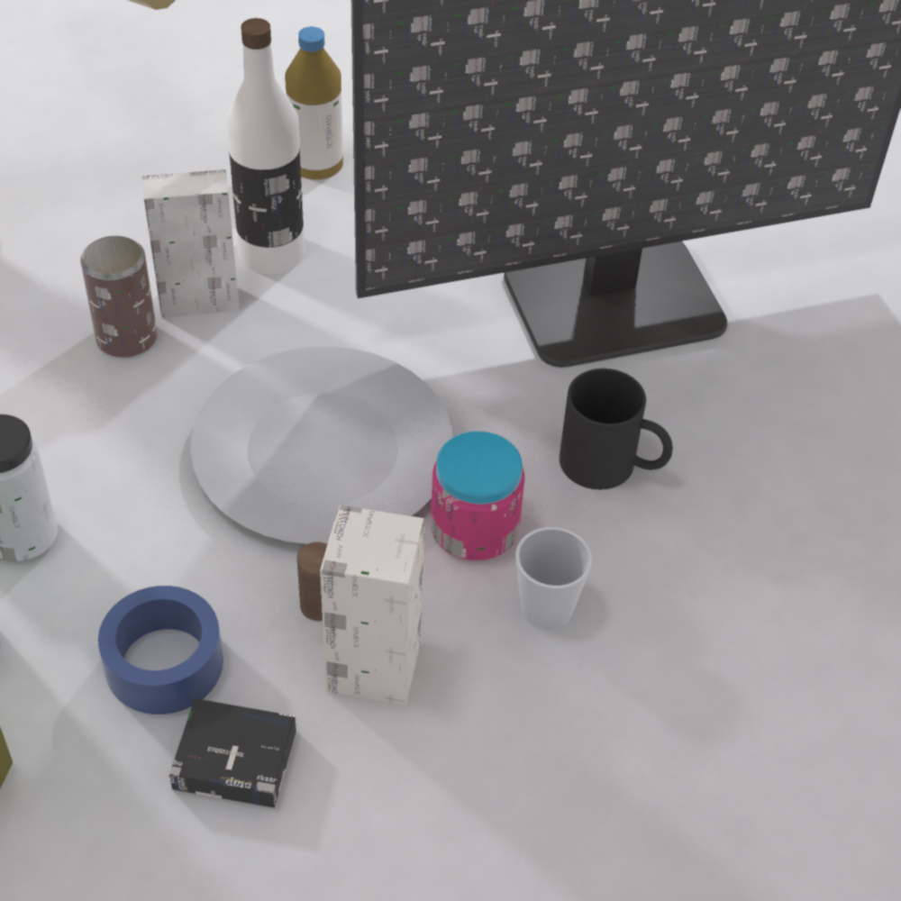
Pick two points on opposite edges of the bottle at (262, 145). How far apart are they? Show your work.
True size ≈ 7.3 cm
Opposite edges: (229, 149), (298, 142)
Size in the image = sqrt((298 - 229)^2 + (149 - 142)^2) = 69 px
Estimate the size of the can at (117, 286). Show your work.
True size ≈ 13.1 cm
Opposite edges: (108, 236), (131, 356)
Size in the image = sqrt((131 - 108)^2 + (356 - 236)^2) = 122 px
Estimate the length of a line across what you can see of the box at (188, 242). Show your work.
True size ≈ 8.4 cm
Opposite edges: (151, 246), (231, 239)
Size in the image = sqrt((231 - 151)^2 + (246 - 239)^2) = 80 px
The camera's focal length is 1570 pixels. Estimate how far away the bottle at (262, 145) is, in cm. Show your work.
Distance = focal length * true size / size in the image = 1570 * 7.3 / 69 = 166.1 cm
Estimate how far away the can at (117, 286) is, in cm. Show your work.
Distance = focal length * true size / size in the image = 1570 * 13.1 / 122 = 168.6 cm
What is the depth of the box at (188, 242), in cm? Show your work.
Distance = focal length * true size / size in the image = 1570 * 8.4 / 80 = 164.8 cm
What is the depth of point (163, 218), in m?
1.618
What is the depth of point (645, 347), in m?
1.705
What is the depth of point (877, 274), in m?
1.807
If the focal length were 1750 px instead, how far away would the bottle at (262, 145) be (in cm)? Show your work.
Distance = focal length * true size / size in the image = 1750 * 7.3 / 69 = 185.1 cm
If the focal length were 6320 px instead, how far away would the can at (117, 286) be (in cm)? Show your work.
Distance = focal length * true size / size in the image = 6320 * 13.1 / 122 = 678.6 cm
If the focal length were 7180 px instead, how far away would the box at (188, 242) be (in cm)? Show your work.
Distance = focal length * true size / size in the image = 7180 * 8.4 / 80 = 753.9 cm
